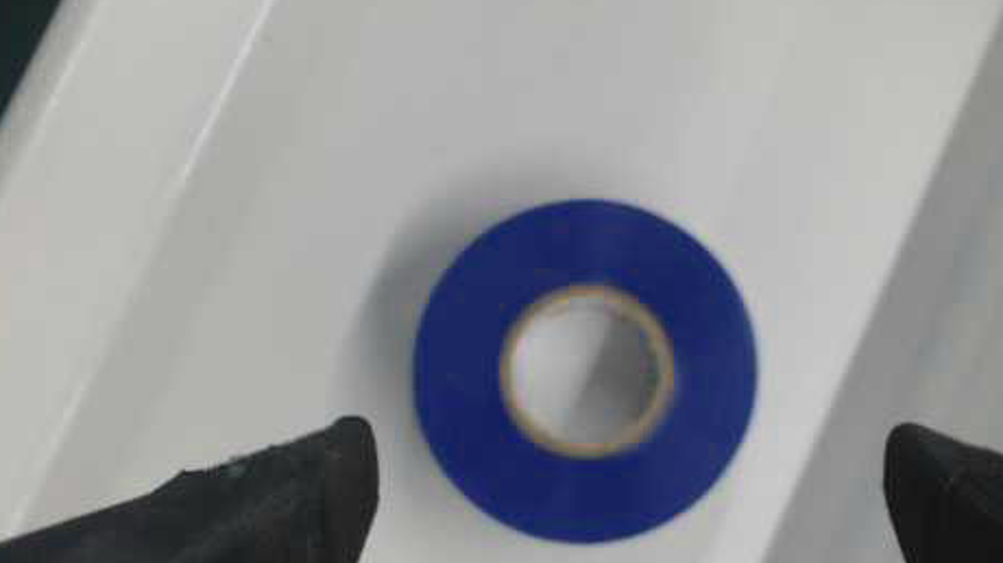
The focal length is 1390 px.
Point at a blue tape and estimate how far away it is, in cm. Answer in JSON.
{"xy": [544, 249], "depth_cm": 30.1}
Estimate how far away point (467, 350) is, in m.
0.299
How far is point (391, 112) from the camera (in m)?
0.318
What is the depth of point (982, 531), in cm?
13.5
